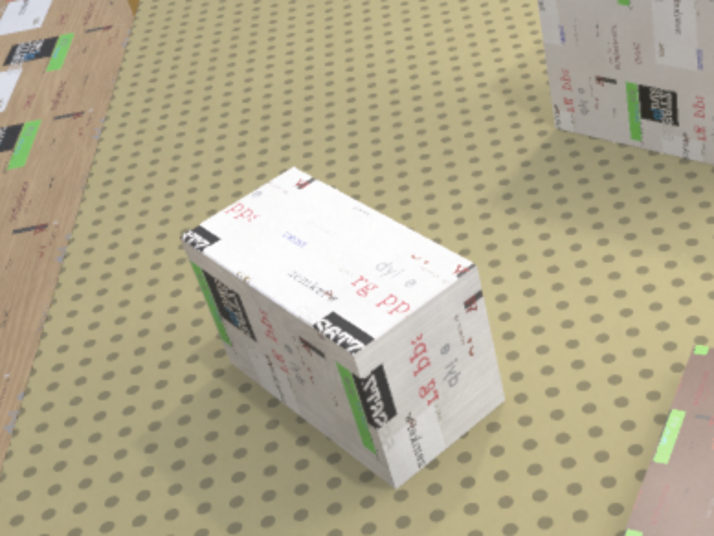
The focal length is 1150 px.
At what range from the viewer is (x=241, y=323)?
1.675 feet

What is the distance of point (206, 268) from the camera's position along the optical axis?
0.506m

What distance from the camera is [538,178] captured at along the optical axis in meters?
0.619

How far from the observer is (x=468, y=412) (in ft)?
1.578

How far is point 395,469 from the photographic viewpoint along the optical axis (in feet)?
1.524

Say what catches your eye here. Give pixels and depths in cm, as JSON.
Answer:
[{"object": "box", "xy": [349, 320], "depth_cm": 43.9}]

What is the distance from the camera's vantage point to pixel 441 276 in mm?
448

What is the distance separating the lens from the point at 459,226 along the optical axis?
0.602m

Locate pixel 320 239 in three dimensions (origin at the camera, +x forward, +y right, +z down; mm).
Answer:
(485, -15, -12)

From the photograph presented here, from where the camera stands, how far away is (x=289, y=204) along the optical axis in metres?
0.512
